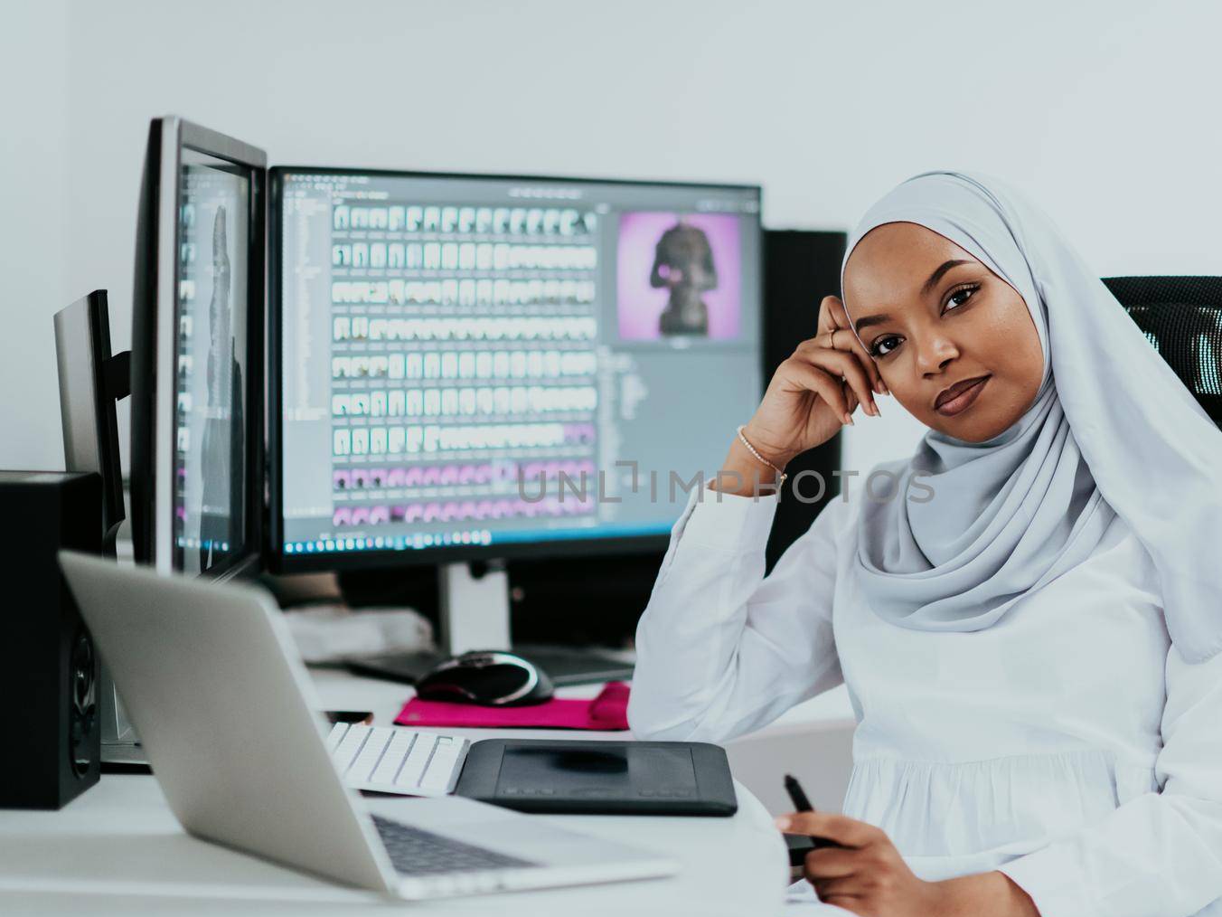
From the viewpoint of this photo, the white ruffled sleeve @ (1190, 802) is 175.0 cm away.
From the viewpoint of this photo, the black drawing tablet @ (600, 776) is 166.5 cm away.
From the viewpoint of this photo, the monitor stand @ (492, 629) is 239.3 cm away.
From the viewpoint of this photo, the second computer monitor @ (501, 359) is 231.6 cm away.
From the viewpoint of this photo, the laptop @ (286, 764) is 139.6 cm away.
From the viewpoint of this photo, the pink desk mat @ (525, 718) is 206.5 cm away.
